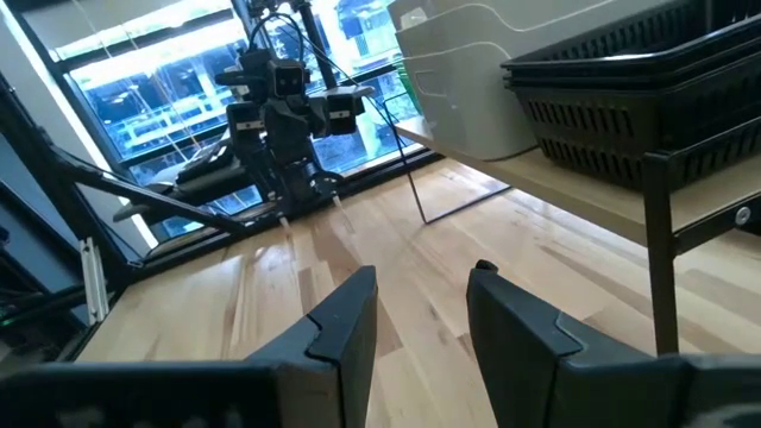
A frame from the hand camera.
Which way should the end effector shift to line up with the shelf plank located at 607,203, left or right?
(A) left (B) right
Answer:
B
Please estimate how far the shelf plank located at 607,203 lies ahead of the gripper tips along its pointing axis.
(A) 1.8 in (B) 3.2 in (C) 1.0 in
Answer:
B
